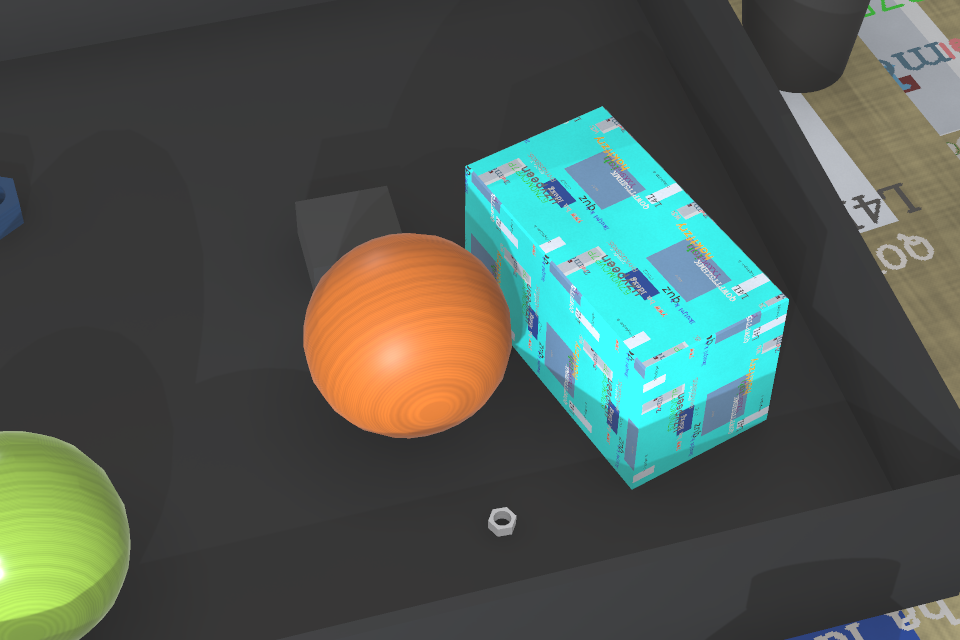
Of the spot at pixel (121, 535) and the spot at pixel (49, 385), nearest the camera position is the spot at pixel (121, 535).
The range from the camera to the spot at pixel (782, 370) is 836 mm.
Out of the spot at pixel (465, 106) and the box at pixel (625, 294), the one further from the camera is the spot at pixel (465, 106).
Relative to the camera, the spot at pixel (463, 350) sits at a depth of 759 mm.
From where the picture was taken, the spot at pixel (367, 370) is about 757 mm away.
